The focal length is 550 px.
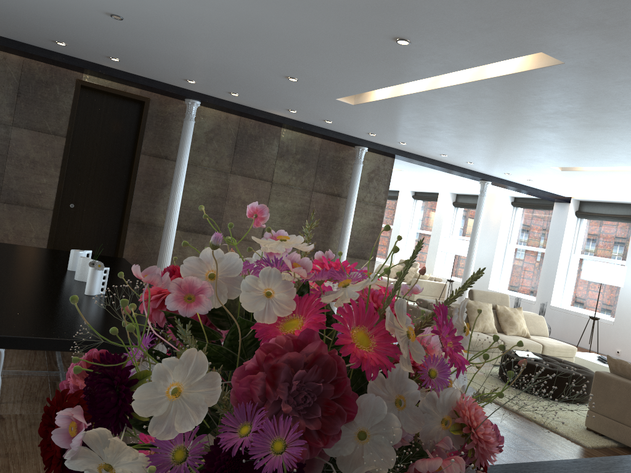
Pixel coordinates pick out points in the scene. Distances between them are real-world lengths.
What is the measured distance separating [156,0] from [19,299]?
2602 mm

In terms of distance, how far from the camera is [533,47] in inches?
154

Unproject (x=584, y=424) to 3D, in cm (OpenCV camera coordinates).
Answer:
(263, 184, 534)

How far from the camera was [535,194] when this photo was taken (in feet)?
36.9

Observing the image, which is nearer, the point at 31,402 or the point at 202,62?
the point at 31,402

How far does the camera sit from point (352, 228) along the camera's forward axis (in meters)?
9.67

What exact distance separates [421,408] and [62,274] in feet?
13.8

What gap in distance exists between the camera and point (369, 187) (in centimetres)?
974

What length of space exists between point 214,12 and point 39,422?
3238 millimetres

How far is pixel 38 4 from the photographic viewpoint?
5.05 m

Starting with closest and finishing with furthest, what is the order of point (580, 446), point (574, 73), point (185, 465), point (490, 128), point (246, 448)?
point (185, 465)
point (246, 448)
point (574, 73)
point (580, 446)
point (490, 128)

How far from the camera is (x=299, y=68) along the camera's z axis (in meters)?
5.55

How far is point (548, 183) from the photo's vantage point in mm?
10112

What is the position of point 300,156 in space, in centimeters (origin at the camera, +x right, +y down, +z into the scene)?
(-25, -132, 904)

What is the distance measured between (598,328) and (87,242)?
30.9ft

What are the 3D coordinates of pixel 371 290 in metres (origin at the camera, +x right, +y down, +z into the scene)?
(0.06, 0.06, 0.59)

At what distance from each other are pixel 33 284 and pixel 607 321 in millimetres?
10302

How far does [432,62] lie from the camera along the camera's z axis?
4.64 metres

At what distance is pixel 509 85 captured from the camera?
4882mm

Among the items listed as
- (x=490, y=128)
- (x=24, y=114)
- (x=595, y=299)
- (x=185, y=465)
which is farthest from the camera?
(x=595, y=299)

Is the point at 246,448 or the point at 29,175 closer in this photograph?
the point at 246,448

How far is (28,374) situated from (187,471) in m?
4.21

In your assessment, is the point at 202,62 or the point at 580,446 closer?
the point at 580,446
